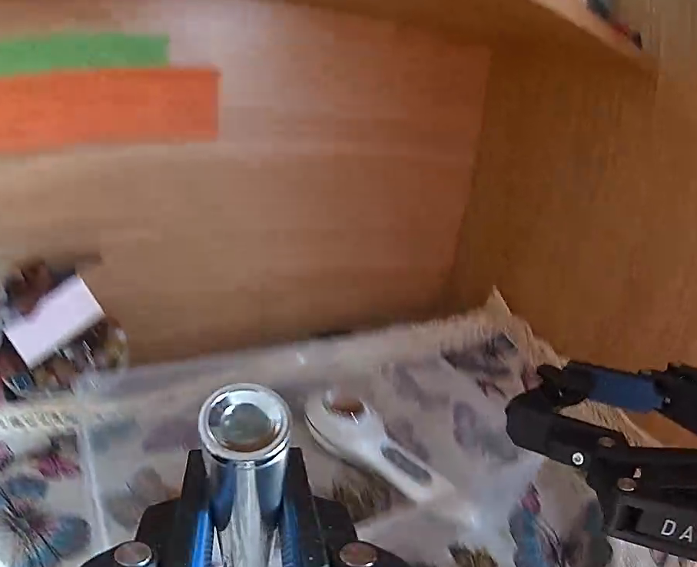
When you look at this picture and think about how far things are from the camera, which would you say is nearer, the butterfly cloth seen at (2, 525) or the spot at (43, 311)? Tell me briefly.
Going with the butterfly cloth seen at (2, 525).
Estimate depth: the shiny metal cylinder seen at (246, 464). I need it in mm. Tell me briefly.
I'd say 84 mm.
How far is the spot at (450, 9) from where the picture was taken? I need it in mm. Tell me briefly.
Around 335 mm.
What distance is the spot at (552, 329) from the camera at? I need it in mm. Tell me briefly.
That's 473 mm.
How much larger is the depth of the spot at (585, 201) than that of the spot at (539, 547)? I need it in mm. Tell me briefly.
Just about 150 mm.
